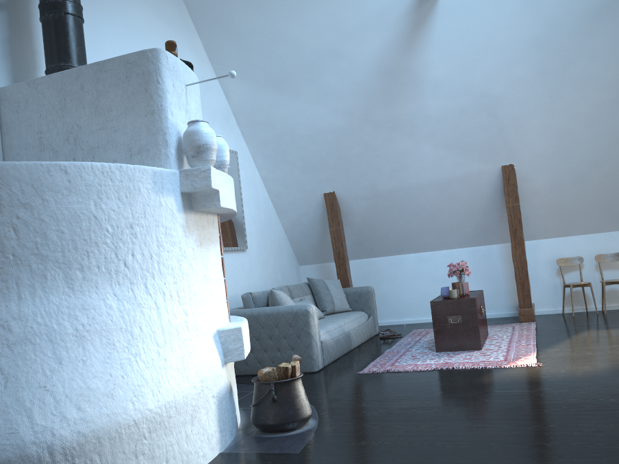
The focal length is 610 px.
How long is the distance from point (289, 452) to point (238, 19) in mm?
4929

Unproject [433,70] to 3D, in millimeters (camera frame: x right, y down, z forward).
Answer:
(1337, -1741, 6585)

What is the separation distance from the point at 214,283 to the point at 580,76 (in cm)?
469

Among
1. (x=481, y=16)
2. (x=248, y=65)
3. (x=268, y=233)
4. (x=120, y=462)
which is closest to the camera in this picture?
(x=120, y=462)

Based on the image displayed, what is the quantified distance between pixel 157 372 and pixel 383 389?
207cm

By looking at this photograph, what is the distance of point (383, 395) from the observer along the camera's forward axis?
425 centimetres

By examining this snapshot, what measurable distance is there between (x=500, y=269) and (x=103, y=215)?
240 inches

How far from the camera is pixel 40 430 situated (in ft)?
7.61

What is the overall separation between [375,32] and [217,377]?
4368mm

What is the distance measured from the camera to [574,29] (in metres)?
6.05

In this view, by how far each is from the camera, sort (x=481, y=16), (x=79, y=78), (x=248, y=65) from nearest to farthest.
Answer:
(x=79, y=78), (x=481, y=16), (x=248, y=65)

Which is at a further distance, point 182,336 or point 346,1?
point 346,1

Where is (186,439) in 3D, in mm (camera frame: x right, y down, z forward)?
(-609, 1030, 2984)

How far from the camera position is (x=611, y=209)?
7283 mm

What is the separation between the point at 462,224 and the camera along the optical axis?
7842 mm

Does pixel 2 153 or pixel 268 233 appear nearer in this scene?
pixel 2 153

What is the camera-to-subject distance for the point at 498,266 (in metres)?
7.93

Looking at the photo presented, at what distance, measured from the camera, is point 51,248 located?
109 inches

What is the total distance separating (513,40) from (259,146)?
3.18 meters

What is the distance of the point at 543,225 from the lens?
7616mm

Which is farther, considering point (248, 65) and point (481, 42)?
point (248, 65)

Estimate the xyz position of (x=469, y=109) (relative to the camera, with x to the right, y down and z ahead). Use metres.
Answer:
(1.78, -1.36, 6.81)

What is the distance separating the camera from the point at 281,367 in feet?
12.0
